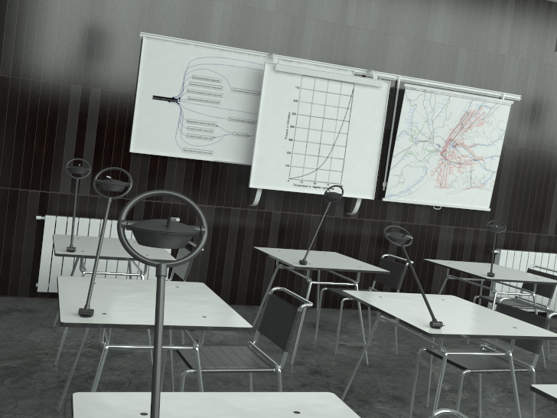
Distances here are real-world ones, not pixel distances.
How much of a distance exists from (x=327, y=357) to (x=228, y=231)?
5.67 ft

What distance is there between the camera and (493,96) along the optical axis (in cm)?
676

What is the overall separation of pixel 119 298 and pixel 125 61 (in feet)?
10.8

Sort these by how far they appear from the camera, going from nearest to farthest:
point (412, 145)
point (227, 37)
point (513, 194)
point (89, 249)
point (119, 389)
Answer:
point (119, 389) < point (89, 249) < point (227, 37) < point (412, 145) < point (513, 194)

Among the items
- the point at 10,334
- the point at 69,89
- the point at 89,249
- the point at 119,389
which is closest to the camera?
the point at 119,389

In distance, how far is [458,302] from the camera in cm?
365

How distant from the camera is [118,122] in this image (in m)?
5.64

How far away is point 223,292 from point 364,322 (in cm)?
129

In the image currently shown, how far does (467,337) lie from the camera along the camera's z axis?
2.85m

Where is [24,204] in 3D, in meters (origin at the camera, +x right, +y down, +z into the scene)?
(-2.04, -0.03, 5.46)

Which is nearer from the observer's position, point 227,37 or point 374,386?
point 374,386

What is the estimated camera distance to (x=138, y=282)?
3217mm

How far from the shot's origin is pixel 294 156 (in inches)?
233

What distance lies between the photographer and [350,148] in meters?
6.08

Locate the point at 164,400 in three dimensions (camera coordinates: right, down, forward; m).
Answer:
(-0.28, 0.48, 1.70)

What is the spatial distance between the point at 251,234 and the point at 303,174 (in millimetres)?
717

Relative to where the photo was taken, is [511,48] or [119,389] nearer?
[119,389]

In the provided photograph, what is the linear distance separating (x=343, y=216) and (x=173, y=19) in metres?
2.33

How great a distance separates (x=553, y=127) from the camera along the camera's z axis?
7.03 m

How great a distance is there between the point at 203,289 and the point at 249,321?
2399 millimetres

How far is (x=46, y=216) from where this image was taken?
17.9 ft

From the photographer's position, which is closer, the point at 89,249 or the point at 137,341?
the point at 89,249

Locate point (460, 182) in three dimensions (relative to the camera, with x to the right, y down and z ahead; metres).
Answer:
(1.78, -0.26, 6.63)
